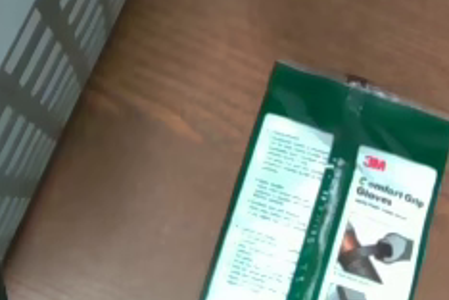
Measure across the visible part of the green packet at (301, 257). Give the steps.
Actual span ≈ 13.5 cm
Edge pixels: (223, 233), (413, 292)
Span in pixels = sqrt((413 - 223)^2 + (292 - 233)^2) = 199 px
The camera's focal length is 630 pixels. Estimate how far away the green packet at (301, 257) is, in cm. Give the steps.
Depth = focal length * actual span / span in pixels = 630 * 13.5 / 199 = 42.7 cm
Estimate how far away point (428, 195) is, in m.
0.442
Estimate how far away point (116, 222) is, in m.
0.422
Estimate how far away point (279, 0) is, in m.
0.473
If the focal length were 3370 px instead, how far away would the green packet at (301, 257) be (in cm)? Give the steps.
Depth = focal length * actual span / span in pixels = 3370 * 13.5 / 199 = 228.6 cm
